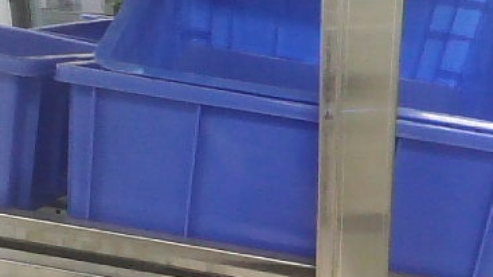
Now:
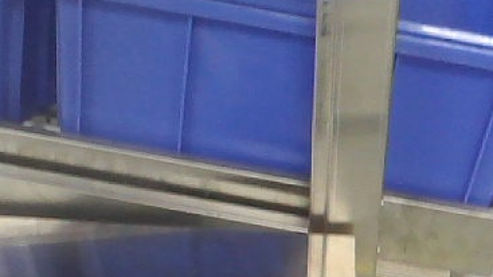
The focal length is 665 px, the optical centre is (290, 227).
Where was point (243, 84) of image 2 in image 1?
[250, 169]
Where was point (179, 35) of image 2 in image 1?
[188, 123]
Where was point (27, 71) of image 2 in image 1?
[39, 161]
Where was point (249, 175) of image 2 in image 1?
[255, 258]
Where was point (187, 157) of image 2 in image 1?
[194, 241]
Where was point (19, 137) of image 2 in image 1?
[28, 223]
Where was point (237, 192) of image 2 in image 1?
[243, 276]
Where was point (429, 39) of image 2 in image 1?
[428, 124]
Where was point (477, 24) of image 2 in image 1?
[475, 115]
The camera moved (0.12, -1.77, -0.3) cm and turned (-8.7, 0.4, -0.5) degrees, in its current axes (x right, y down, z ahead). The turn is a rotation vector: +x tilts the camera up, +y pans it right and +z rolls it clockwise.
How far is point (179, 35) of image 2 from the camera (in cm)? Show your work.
In image 1: (188, 123)
Lens distortion: small
Without the rotation = (188, 123) rotated by (8.7, -0.4, 0.5) degrees = (181, 15)
Disparity in y = 15 - 35 = -20 px
Pixels from centre = 15 - 227 = -212 px
Depth = (focal length · move down - pixels from centre · move ahead) / disparity = (665 · (-1.77) - (-212) · (-0.3)) / (-20) = (-1177.05 - 63.6) / (-20) = -1240.65 / (-20) = 62.0 cm
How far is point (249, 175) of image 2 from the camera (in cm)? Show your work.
In image 1: (255, 258)
Lens distortion: small
Without the rotation = (255, 258) rotated by (8.7, -0.4, 0.5) degrees = (250, 156)
Disparity in y = 156 - 175 = -19 px
Pixels from centre = 156 - 227 = -71 px
Depth = (focal length · move down - pixels from centre · move ahead) / disparity = (665 · (-1.77) - (-71) · (-0.3)) / (-19) = (-1177.05 - 21.3) / (-19) = -1198.35 / (-19) = 63.1 cm
